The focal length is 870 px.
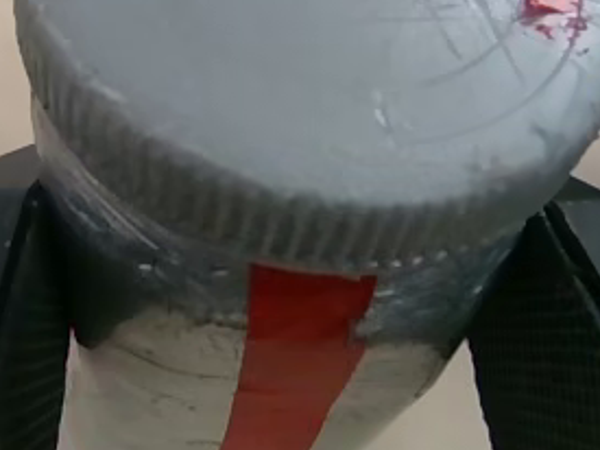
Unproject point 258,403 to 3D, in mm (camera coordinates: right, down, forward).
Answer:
(-4, 16, 80)

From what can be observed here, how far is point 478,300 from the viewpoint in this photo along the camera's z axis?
81mm

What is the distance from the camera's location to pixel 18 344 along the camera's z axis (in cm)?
6.7

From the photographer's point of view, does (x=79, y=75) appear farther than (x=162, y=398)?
No

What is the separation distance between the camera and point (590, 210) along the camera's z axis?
0.077 meters

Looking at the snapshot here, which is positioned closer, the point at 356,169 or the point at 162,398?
the point at 356,169

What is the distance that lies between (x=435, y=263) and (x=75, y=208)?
0.093 feet

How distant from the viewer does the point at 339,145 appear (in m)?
0.058

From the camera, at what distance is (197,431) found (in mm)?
87

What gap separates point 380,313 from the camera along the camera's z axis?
0.070 metres

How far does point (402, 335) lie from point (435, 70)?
2.4 centimetres

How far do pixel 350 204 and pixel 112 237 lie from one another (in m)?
0.021

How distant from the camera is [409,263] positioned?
6.3 centimetres

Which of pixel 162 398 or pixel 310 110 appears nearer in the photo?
pixel 310 110

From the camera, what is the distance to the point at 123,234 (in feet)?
0.215

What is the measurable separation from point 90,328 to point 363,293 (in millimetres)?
28

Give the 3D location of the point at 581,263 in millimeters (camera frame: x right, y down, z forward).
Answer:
(23, 3, 74)

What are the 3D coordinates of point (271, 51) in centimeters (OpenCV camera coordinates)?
(-0.2, -1.2, 6.0)

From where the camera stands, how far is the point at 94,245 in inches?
2.73
